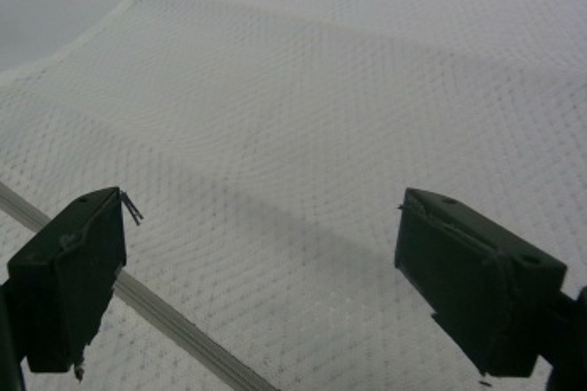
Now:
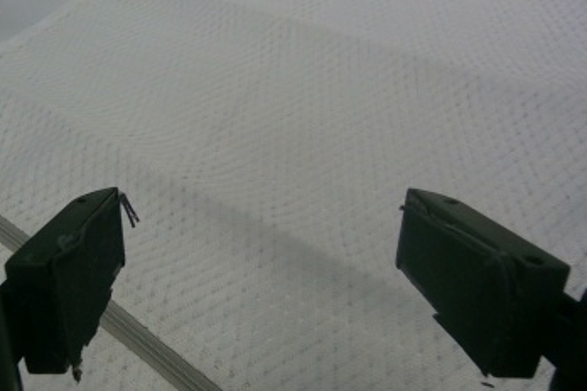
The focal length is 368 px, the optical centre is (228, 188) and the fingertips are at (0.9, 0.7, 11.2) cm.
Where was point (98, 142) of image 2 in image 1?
[140, 147]
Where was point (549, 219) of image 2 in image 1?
out of view
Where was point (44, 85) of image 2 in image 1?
[86, 95]
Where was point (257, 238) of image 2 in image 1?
[299, 236]
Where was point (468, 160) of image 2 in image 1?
[513, 155]
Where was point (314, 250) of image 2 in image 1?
[359, 247]
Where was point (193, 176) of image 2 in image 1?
[233, 177]
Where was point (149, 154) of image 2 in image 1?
[189, 157]
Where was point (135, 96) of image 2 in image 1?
[173, 103]
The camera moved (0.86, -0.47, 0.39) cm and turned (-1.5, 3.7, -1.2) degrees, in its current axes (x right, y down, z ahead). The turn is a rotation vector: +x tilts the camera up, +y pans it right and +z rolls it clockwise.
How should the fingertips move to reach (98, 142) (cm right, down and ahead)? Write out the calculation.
Match in image 1: (140, 147)
Lens distortion: small
With the camera's turn undone = (140, 147) rotated by (1.5, -3.7, 1.2) degrees = (115, 134)
Disparity in x = 115 − 98 = 17 px
Pixels from centre = 115 − 228 = -113 px
Depth = (focal length × move right − pixels from centre × move ahead) ÷ disparity = (368 × 0.86 − (-113) × 0.39) ÷ 17 = (316.48 − (-44.07)) ÷ 17 = 360.55 ÷ 17 = 21.2 cm
Right of the camera = (x − centre x) × depth ÷ focal length = (98 − 228) × 21.2 ÷ 368 = -7.5 cm
Down from the camera = (y − centre y) × depth ÷ focal length = (142 − 188) × 21.2 ÷ 368 = -2.6 cm
Offset = (right, down, depth) − fingertips = (-7.5, -2.6, 21.2) − (0.9, 0.7, 11.2) = (-8.4, -3.3, 10.0) cm
If I closed now, would that point be between the fingertips? no
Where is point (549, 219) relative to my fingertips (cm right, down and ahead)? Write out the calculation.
Match in image 1: out of view, so can't triangulate
Depth by eye ≈ 17.5 cm
Right of the camera = (x − centre x) × depth ÷ focal length = (549 − 228) × 17.5 ÷ 368 = 15.3 cm
Down from the camera = (y − centre y) × depth ÷ focal length = (219 − 188) × 17.5 ÷ 368 = 1.5 cm
Offset = (right, down, depth) − fingertips = (15.3, 1.5, 17.5) − (0.9, 0.7, 11.2) = (14.4, 0.8, 6.3) cm
If I closed now, would that point be between the fingertips? no
